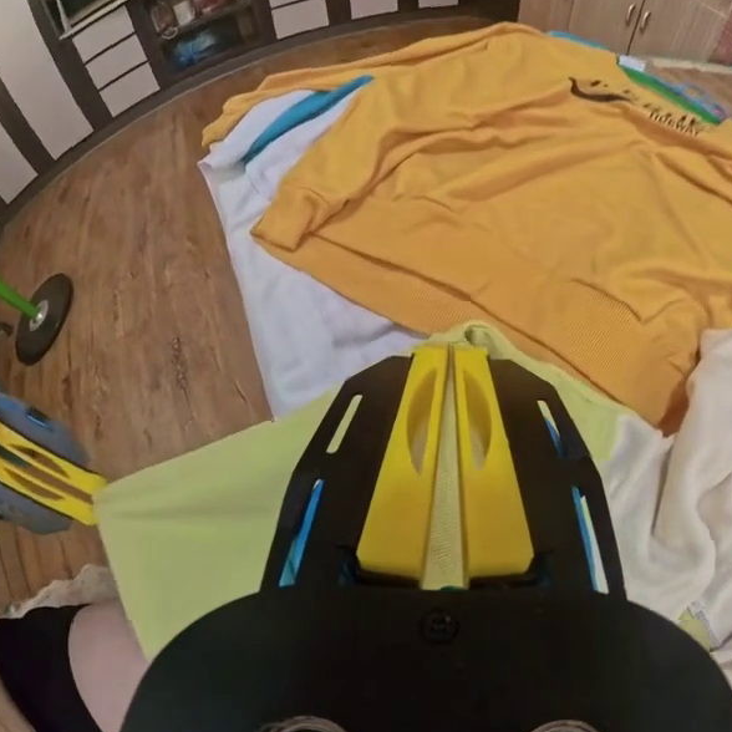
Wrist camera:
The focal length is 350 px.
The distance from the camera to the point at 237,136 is 41 centimetres.
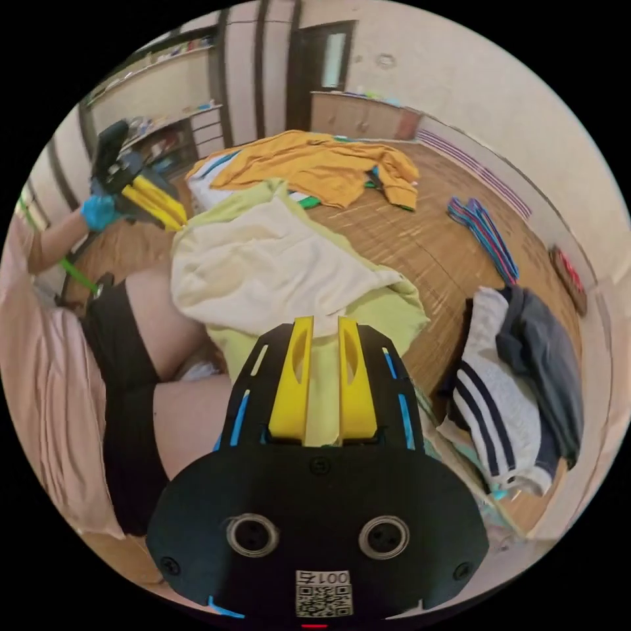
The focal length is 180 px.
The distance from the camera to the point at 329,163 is 46 centimetres.
